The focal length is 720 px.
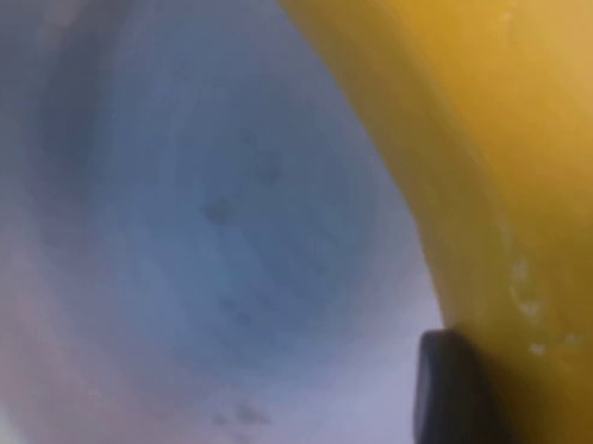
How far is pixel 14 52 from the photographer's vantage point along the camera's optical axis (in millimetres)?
175

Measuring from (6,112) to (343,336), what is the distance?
98 mm

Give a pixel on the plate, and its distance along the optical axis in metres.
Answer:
[200, 217], 0.181 metres

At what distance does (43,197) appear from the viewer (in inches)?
7.02

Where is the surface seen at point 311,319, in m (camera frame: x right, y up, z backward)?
(0.004, -0.025, -0.183)

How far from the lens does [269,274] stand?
182 mm

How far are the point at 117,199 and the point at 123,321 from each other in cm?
3.1

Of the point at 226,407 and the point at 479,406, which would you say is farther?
the point at 226,407

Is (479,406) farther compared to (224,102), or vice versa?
(224,102)

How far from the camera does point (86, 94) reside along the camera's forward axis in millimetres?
177

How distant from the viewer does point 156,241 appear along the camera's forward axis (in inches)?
7.12

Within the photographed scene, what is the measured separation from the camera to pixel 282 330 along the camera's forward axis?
0.183 m

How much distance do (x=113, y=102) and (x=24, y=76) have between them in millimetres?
21

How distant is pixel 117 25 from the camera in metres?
0.176

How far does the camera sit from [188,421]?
184 mm

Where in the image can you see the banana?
[497, 133]

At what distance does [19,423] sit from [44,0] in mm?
104

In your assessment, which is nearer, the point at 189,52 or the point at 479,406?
the point at 479,406

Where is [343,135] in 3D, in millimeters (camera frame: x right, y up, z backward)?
(12, 21, -179)
